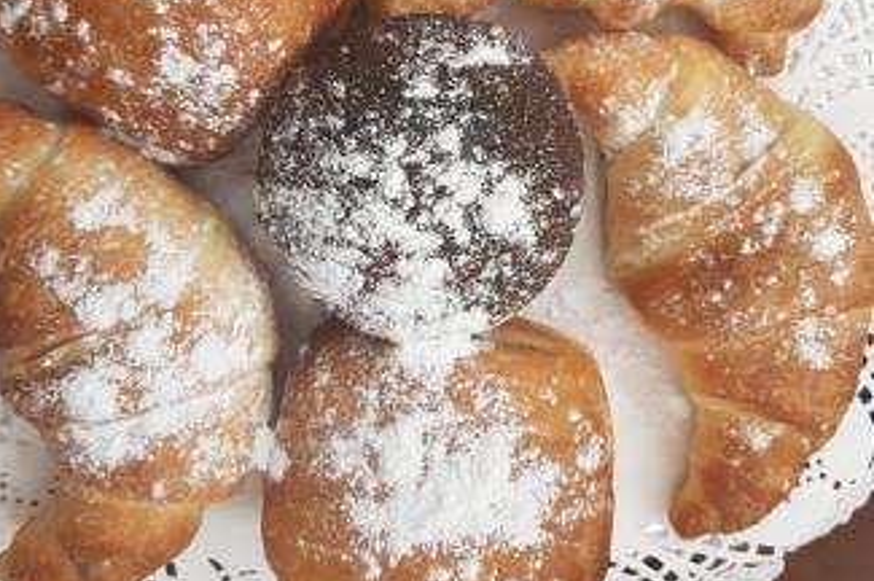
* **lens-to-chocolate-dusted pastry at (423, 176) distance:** 44.9 cm
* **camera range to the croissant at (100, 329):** 45.9 cm
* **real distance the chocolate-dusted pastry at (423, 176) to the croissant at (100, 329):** 7.3 cm
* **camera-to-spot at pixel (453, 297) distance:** 46.1 cm
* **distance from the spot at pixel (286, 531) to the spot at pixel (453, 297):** 6.3 cm
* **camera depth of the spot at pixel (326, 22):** 47.2 cm
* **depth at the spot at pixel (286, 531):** 47.7 cm
